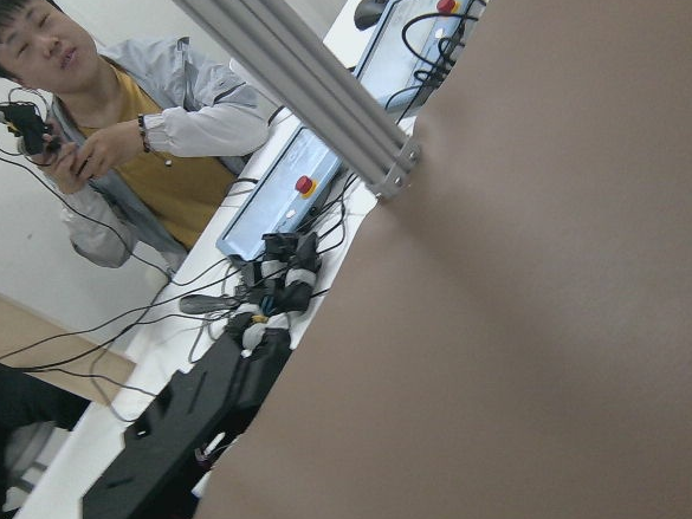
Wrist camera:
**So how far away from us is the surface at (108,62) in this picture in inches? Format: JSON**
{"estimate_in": 47}

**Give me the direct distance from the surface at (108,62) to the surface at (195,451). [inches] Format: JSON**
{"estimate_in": 40}

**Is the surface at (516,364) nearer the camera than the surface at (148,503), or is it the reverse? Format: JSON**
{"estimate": "surface at (516,364)"}

